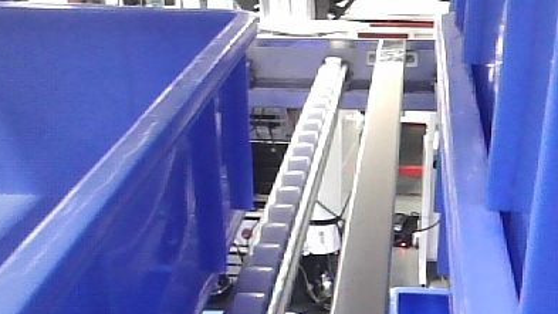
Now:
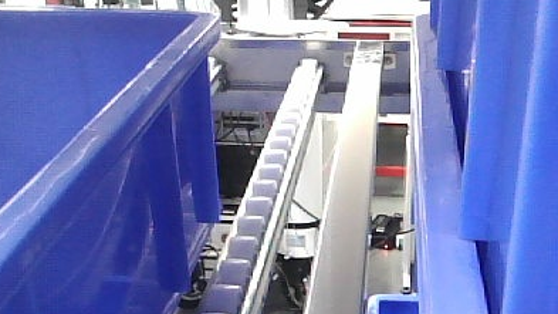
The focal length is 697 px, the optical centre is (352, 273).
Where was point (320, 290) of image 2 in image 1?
[349, 272]
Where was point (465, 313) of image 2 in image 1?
[491, 271]
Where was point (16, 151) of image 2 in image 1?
[64, 141]
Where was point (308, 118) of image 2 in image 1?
[333, 114]
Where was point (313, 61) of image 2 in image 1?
[337, 60]
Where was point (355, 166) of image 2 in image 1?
[380, 159]
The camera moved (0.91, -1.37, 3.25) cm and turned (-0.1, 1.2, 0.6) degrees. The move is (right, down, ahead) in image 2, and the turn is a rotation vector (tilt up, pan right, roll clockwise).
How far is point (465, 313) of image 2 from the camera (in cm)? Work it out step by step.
Match in image 1: (491, 271)
Lens distortion: small
With the camera's turn undone = (491, 271) rotated by (0.1, -1.2, -0.6) degrees = (476, 268)
Parallax in y = 268 − 313 = -45 px
Pixels from centre = 268 − 273 = -5 px
Depth = (focal length × move down − pixels from centre × move ahead) ÷ parallax = (697 × (-1.37) − (-5) × 3.25) ÷ (-45) = (-954.89 − (-16.25)) ÷ (-45) = -938.64 ÷ (-45) = 20.9 cm
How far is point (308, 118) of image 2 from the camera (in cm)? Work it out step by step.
Match in image 1: (333, 114)
Lens distortion: small
With the camera's turn undone = (333, 114) rotated by (0.1, -1.2, -0.6) degrees = (317, 113)
Parallax in x = 317 − 308 = 9 px, too small to triangulate
Depth by eye ≈ 88.5 cm
